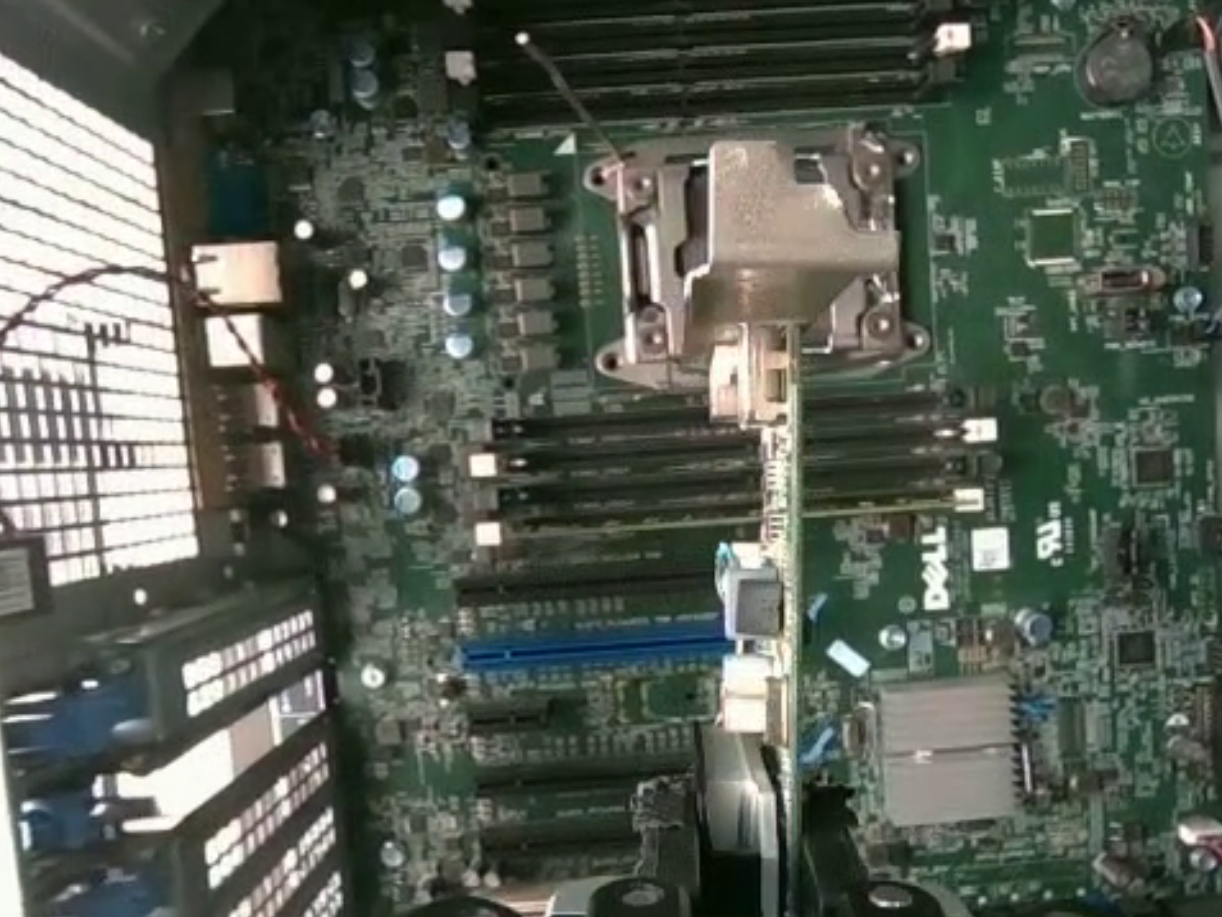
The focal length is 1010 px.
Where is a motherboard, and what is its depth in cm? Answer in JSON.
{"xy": [493, 170], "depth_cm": 30.6}
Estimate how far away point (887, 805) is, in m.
0.32
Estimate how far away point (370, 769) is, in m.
0.32
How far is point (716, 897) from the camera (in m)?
0.13
